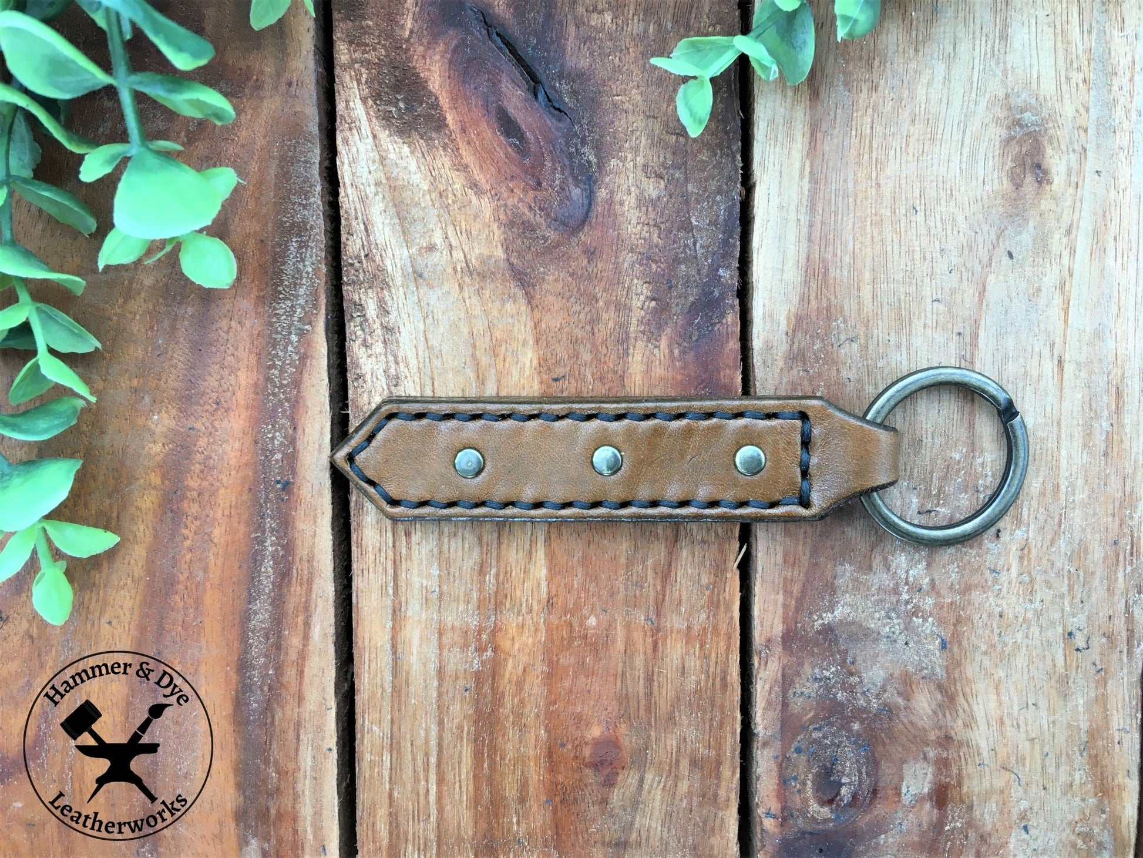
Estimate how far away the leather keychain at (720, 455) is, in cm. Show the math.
Edge pixels: (331, 455), (1026, 455)
Physical size ≈ 13.5 cm
Size in the image = 1026 - 331 = 695 px
Focal length ≈ 1010 px
Distance from the camera = focal length · physical size / size in the image = 1010 · 13.5 / 695 = 19.6 cm
